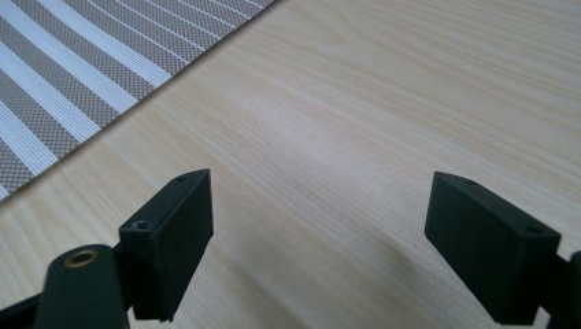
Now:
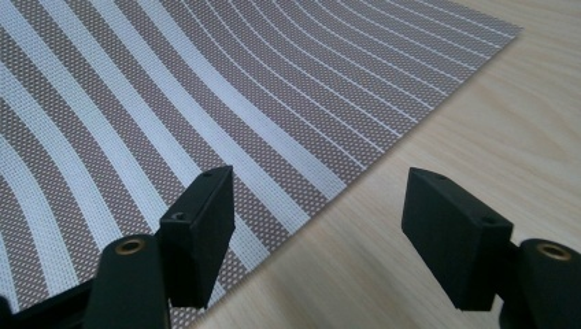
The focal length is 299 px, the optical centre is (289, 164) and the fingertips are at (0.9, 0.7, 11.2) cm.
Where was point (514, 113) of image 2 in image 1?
[314, 17]
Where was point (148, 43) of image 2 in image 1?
out of view
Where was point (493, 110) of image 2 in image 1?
[299, 17]
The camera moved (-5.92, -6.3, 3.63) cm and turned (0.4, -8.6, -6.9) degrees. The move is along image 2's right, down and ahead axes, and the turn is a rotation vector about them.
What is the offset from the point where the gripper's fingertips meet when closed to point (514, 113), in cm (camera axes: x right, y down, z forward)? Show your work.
Match in image 1: (314, 17)
Lens distortion: small
With the camera's turn undone = (314, 17) rotated by (-0.4, 8.6, 6.9) degrees = (378, 22)
Shift in x = 378 - 514 = -136 px
Pixels from centre = 378 - 289 = 89 px
Depth = (focal length · move right - pixels from centre · move ahead) / shift = (299 · (-5.92) - 89 · 3.63) / (-136) = (-1770.08 - 323.07) / (-136) = -2093.15 / (-136) = 15.4 cm
Right of the camera = (x - centre x) · depth / focal length = (514 - 289) · 15.4 / 299 = 11.6 cm
Down from the camera = (y - centre y) · depth / focal length = (113 - 164) · 15.4 / 299 = -2.6 cm
From the fingertips = (right, down, depth) - fingertips = (11.6, -2.6, 15.4) - (0.9, 0.7, 11.2) = (10.7, -3.3, 4.2) cm
Is that point where the fingertips would close? no
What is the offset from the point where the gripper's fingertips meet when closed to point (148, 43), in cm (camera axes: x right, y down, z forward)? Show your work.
Match in image 1: out of view, so can't triangulate
Depth ≈ 19.8 cm
Right of the camera = (x - centre x) · depth / focal length = (148 - 289) · 19.8 / 299 = -9.3 cm
Down from the camera = (y - centre y) · depth / focal length = (43 - 164) · 19.8 / 299 = -8.0 cm
From the fingertips = (right, down, depth) - fingertips = (-9.3, -8.0, 19.8) - (0.9, 0.7, 11.2) = (-10.2, -8.7, 8.6) cm
Is that point where the fingertips would close? no
